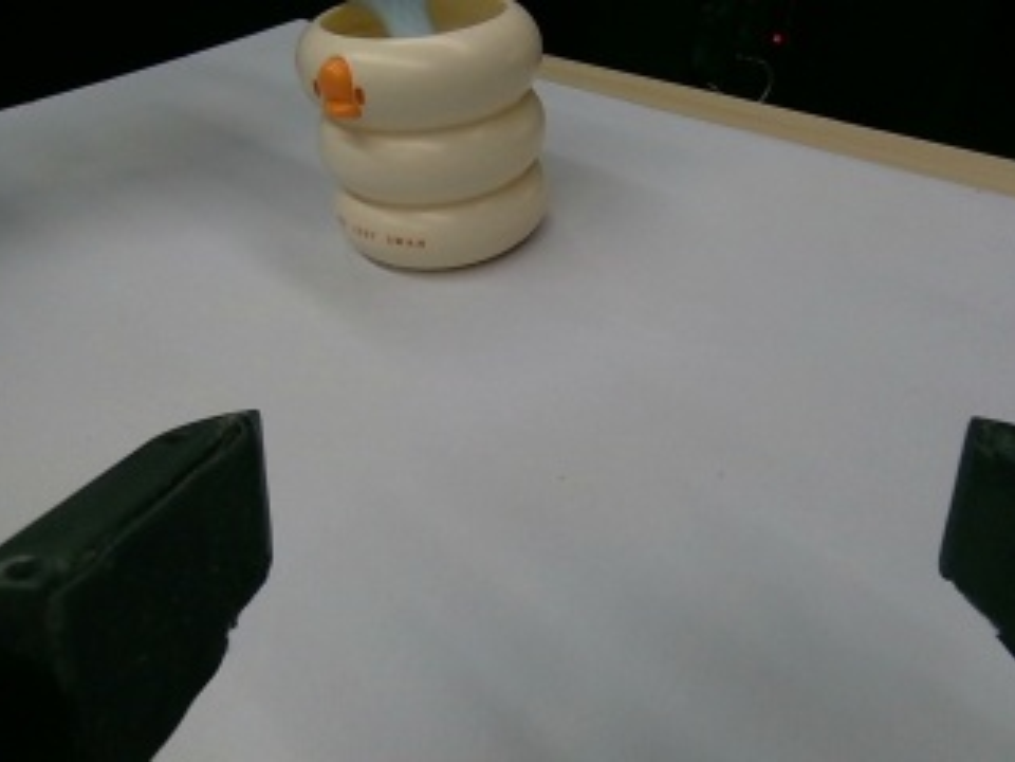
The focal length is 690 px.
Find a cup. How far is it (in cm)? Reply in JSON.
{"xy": [429, 134], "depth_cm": 27.5}
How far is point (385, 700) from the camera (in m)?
0.175
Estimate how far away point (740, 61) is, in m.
1.599
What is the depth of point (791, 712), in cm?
16.5
